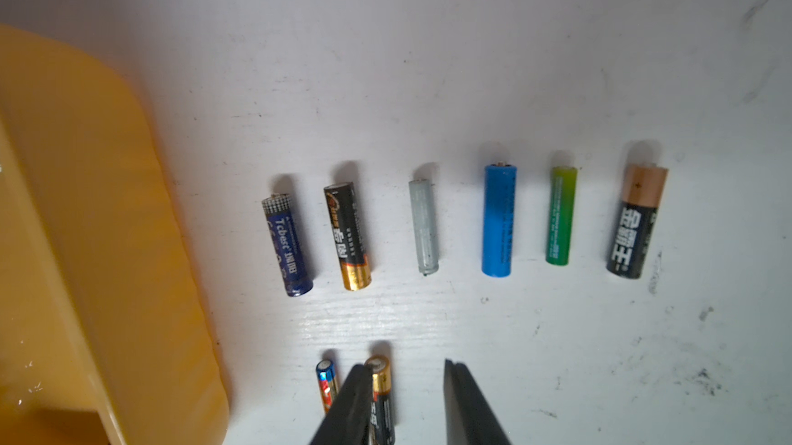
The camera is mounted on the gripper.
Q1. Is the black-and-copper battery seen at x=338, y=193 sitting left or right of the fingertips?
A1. left

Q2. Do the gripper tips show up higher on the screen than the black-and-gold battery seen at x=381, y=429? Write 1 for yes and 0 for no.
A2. 1

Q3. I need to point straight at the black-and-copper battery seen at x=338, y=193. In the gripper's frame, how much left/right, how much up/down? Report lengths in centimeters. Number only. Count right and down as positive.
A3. (-3, -3)

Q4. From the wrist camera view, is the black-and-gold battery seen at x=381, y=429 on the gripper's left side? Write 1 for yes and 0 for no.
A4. 1

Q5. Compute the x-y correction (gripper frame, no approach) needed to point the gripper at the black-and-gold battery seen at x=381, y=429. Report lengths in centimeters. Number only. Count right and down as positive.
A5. (-1, 9)

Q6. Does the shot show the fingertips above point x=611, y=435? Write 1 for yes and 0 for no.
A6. 1

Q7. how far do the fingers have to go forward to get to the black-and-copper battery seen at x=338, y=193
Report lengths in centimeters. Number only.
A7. 6

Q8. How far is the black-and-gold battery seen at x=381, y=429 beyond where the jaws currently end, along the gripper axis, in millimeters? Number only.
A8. 36

